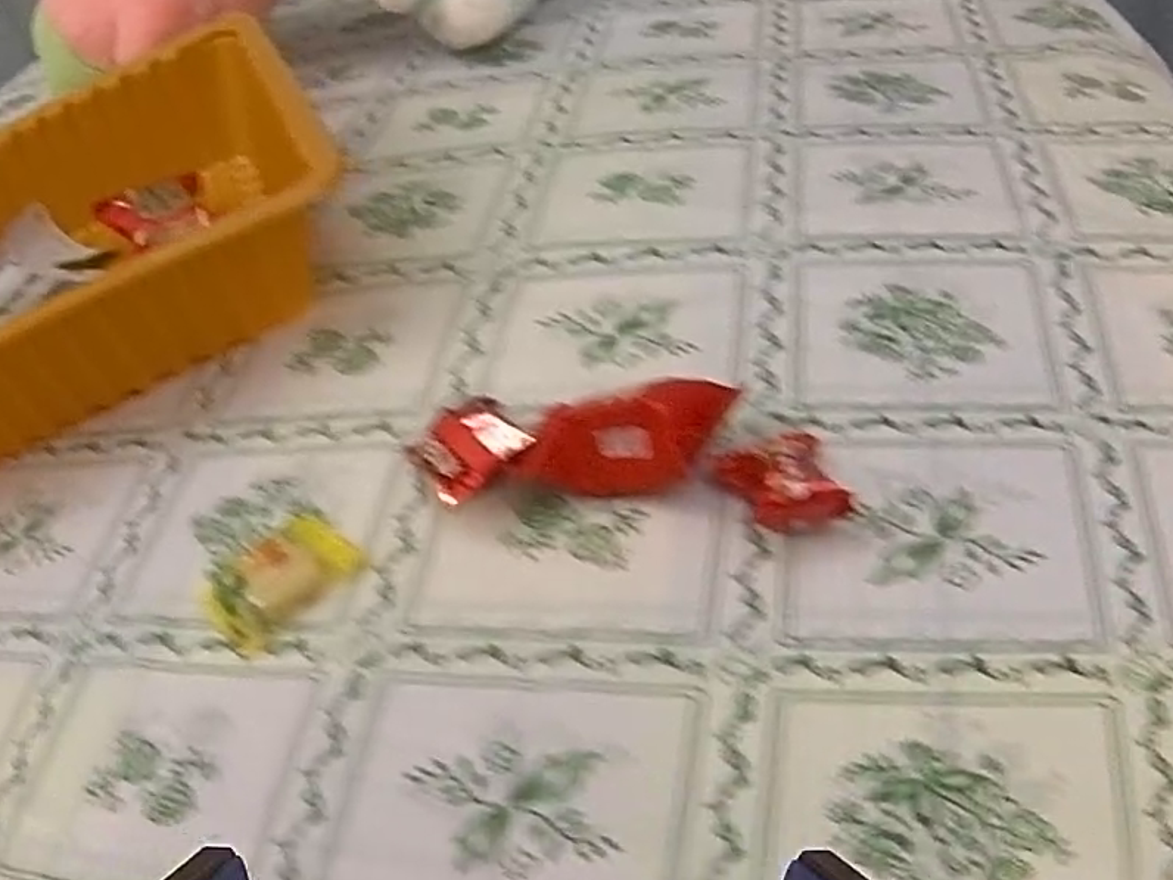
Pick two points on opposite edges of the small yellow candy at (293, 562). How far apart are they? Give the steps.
Real span ≈ 4.6 cm
Endpoints: (215, 627), (337, 527)
Span in the image = √((337 − 215)² + (627 − 527)²) = 158 px
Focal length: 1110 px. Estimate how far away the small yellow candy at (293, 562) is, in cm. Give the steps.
Distance = focal length × real span / span in the image = 1110 × 4.6 / 158 = 32.3 cm
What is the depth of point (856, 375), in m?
0.324
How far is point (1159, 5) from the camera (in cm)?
60.6
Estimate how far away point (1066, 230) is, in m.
0.343
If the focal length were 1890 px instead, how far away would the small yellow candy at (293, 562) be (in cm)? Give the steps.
Distance = focal length × real span / span in the image = 1890 × 4.6 / 158 = 55.0 cm
